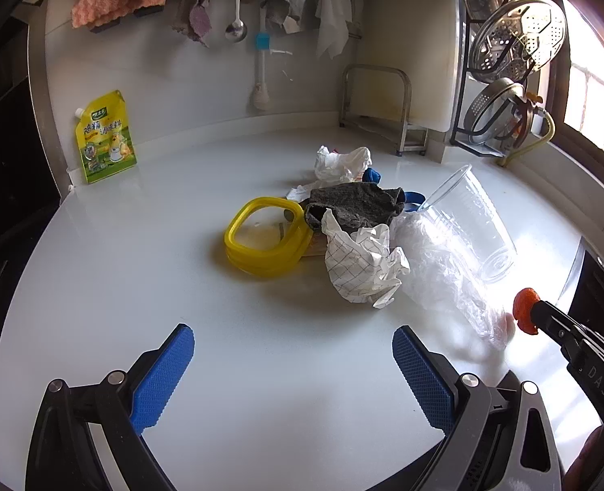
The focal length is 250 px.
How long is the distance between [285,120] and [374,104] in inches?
8.01

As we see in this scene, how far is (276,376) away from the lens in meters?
0.13

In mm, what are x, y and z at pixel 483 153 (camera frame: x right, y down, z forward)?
(359, -186, 367)

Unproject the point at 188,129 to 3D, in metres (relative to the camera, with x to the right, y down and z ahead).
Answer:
(-0.237, -0.248, 0.445)

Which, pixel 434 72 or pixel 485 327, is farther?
pixel 434 72

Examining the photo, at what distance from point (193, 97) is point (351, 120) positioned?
362mm

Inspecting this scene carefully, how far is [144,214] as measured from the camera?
0.27m

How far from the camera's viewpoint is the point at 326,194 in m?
0.23

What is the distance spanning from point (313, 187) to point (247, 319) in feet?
0.63

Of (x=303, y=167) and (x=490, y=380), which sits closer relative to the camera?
(x=490, y=380)

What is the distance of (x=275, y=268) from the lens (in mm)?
187

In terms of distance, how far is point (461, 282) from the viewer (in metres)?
0.16

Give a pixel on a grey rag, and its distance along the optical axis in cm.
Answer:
[353, 204], 21.6 cm

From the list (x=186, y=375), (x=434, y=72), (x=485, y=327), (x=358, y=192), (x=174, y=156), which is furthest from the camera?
(x=174, y=156)

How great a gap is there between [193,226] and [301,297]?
0.474 ft

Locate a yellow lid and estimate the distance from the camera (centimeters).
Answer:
(265, 236), 23.4 centimeters

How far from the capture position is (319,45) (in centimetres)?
38.5

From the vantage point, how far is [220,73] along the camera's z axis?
400 millimetres

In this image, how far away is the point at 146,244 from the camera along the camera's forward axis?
0.733ft
